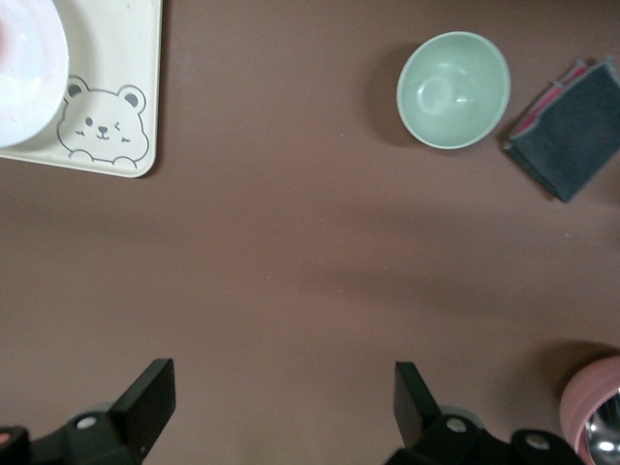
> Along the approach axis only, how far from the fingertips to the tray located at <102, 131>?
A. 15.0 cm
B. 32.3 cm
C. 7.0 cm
B.
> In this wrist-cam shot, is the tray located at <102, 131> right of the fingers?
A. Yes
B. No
B.
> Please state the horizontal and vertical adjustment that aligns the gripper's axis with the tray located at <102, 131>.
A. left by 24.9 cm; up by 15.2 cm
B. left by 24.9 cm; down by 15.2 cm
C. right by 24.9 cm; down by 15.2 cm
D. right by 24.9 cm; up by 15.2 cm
A.
